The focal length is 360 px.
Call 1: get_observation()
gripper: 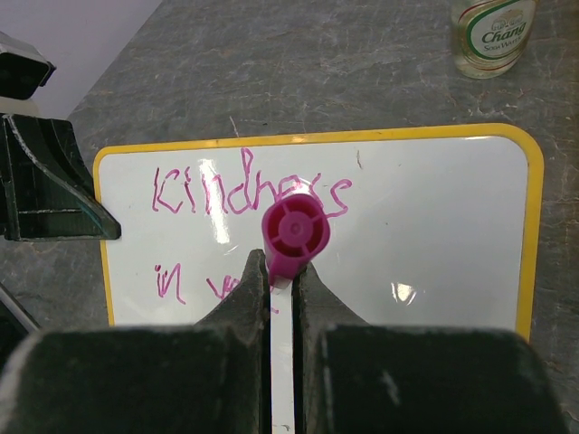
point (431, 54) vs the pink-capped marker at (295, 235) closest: The pink-capped marker at (295, 235).
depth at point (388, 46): 410 millimeters.
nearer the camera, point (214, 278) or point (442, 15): Point (214, 278).
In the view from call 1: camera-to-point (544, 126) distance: 302 millimeters.
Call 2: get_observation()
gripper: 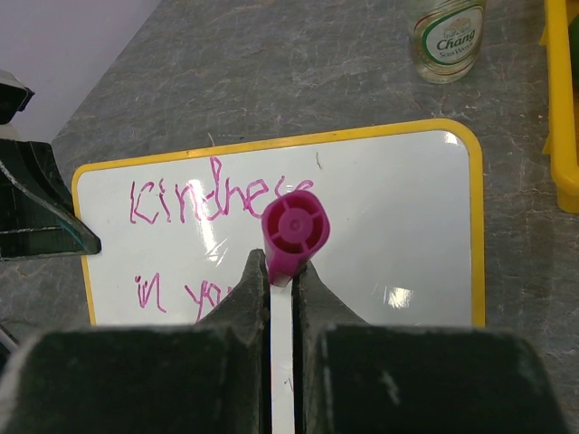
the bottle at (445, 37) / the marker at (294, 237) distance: 322 millimeters.
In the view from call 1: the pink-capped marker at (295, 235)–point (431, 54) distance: 389 millimeters.
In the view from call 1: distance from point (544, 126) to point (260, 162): 257 millimeters.
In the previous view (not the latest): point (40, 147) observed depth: 279 millimeters.
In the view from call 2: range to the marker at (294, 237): 72 millimeters.
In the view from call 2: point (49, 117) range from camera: 674 millimeters.
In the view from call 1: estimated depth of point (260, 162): 217 millimeters.
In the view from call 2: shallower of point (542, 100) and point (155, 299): Point (155, 299).
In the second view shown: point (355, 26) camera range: 460 millimeters.
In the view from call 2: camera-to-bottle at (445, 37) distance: 311 millimeters.
